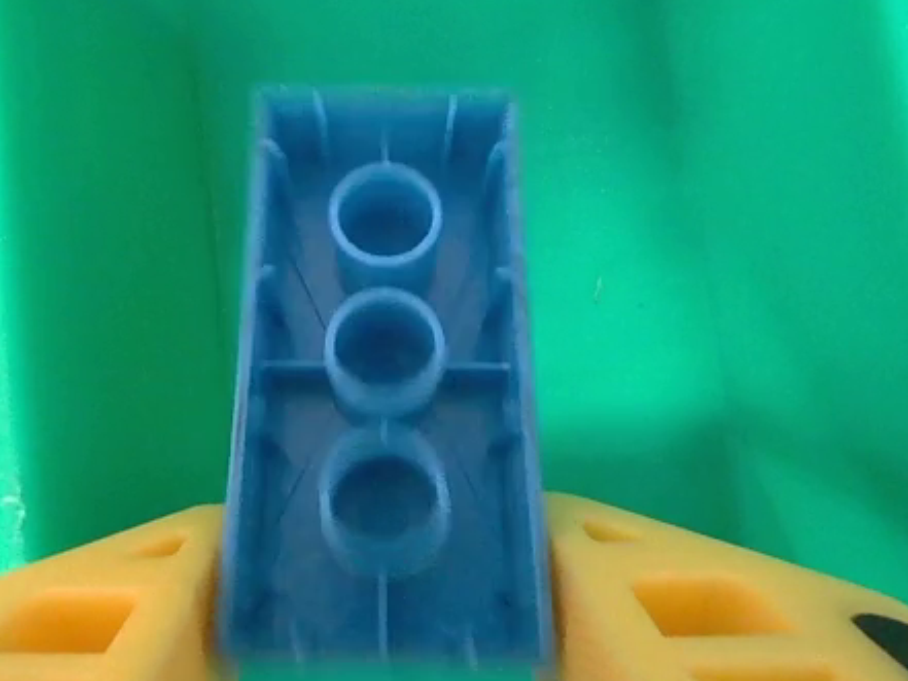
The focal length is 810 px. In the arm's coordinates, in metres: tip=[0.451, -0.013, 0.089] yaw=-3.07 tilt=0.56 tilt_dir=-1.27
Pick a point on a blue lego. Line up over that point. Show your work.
Blue lego: at (381, 381)
Spot straight below the gripper: (382, 539)
Gap right in the image ≈ 0.001 m
Gap up in the image ≈ 0.019 m
Image right, in the arm's axes = (cos(yaw), sin(yaw)) = (cos(-3.07), sin(-3.07)) = (-0.997, -0.072)
Image up, in the arm's axes = (-sin(yaw), cos(yaw)) = (0.072, -0.997)
Move = gap right × image right + gap up × image up = 0.001 × (-0.997, -0.072) + 0.019 × (0.072, -0.997) = (0.000, -0.019) m
New position = tip + move = (0.451, -0.013) + (0.000, -0.019) = (0.451, -0.032) m
Length of the move = √(0.000² + (-0.019)²) = 0.019 m
Lined up before moving (within 0.02 m)? 0.019 < 0.02, so yes
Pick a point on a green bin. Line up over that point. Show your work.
Green bin: at (701, 153)
Spot straight below the gripper: (382, 539)
Gap right in the image ≈ 0.053 m
Gap up in the image ≈ 0.055 m
Image right, in the arm's axes = (cos(yaw), sin(yaw)) = (cos(-3.07), sin(-3.07)) = (-0.997, -0.072)
Image up, in the arm's axes = (-sin(yaw), cos(yaw)) = (0.072, -0.997)
Move = gap right × image right + gap up × image up = 0.053 × (-0.997, -0.072) + 0.055 × (0.072, -0.997) = (-0.049, -0.059) m
New position = tip + move = (0.451, -0.013) + (-0.049, -0.059) = (0.402, -0.072) m
Length of the move = √((-0.049)² + (-0.059)²) = 0.077 m
Lined up before moving (within 0.02 m)? 0.077 ≥ 0.02, so no
